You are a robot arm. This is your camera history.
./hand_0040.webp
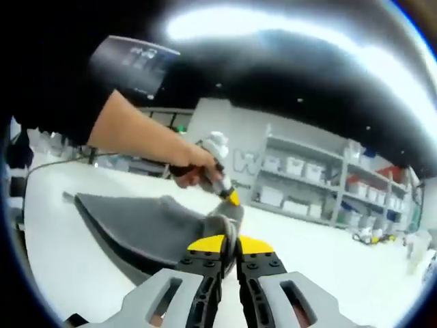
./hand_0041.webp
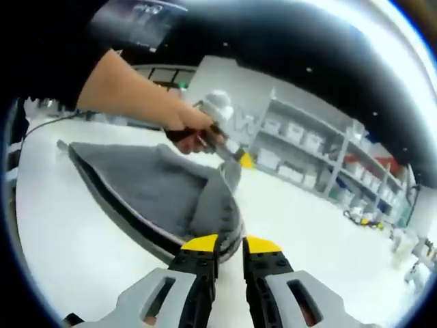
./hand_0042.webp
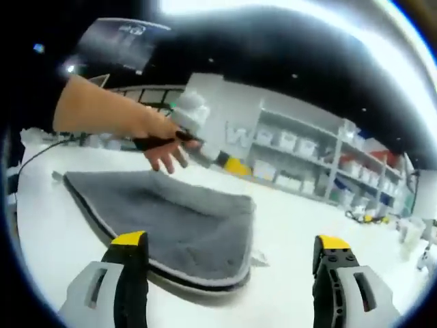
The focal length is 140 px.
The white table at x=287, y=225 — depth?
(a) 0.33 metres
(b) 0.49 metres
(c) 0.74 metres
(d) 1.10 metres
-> (a)
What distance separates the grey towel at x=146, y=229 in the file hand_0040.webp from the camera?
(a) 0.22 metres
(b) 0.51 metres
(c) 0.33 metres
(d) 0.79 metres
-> (a)
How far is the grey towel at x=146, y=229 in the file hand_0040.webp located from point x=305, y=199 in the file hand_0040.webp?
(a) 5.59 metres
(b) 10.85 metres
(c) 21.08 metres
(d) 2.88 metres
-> (d)
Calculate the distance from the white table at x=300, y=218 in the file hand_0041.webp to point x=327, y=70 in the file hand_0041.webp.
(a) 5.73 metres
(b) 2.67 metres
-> (b)
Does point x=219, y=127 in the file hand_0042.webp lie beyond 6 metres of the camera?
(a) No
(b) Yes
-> (a)
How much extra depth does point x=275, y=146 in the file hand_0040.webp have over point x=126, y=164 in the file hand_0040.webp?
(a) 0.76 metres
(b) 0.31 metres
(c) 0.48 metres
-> (a)
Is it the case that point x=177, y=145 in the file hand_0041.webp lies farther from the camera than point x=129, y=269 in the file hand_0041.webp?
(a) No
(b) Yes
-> (b)
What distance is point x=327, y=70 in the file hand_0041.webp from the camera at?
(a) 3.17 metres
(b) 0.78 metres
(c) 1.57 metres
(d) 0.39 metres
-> (c)
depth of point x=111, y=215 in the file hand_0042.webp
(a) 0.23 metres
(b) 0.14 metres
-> (b)
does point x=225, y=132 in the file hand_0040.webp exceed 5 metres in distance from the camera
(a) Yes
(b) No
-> (b)
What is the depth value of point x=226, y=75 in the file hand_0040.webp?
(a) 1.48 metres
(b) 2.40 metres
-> (b)
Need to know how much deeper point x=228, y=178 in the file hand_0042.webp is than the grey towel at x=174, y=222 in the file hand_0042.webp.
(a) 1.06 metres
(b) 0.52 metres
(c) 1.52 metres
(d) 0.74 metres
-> (d)
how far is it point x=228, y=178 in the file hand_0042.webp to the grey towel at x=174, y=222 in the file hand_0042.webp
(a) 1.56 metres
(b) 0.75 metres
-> (b)
